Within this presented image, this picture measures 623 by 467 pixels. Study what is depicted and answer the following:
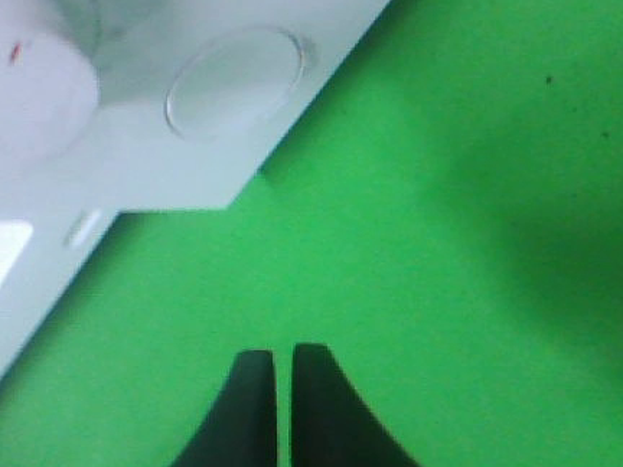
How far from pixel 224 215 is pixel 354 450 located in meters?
0.148

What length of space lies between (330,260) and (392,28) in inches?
2.50

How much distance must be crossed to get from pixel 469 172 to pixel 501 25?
34 millimetres

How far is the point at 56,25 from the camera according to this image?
4.12 inches

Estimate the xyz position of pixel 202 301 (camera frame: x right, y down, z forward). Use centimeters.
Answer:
(-3.6, 2.2, 23.4)

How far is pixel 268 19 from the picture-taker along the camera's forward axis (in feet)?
0.451

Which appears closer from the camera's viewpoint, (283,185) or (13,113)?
(13,113)

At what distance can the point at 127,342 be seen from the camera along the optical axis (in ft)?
0.857

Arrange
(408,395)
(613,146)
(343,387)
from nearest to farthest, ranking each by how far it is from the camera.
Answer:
(343,387) < (613,146) < (408,395)

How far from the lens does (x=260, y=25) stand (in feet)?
0.451

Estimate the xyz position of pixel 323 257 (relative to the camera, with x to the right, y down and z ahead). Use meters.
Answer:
(0.003, 0.007, 0.201)

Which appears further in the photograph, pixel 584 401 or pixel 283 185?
pixel 283 185

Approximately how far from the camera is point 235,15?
13.2cm

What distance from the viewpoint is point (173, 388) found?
24.3cm

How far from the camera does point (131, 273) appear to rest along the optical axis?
25.9 cm

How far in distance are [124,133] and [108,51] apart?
0.024 m

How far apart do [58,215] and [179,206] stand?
3.2 centimetres

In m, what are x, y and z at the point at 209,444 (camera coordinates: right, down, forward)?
(-0.012, 0.025, 0.085)

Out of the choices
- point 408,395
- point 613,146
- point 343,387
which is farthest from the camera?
point 408,395

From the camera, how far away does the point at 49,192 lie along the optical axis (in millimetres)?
151

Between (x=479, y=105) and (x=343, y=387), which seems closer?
(x=343, y=387)

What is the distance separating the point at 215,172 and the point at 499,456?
0.093 meters

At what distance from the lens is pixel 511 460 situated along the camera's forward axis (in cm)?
16.7
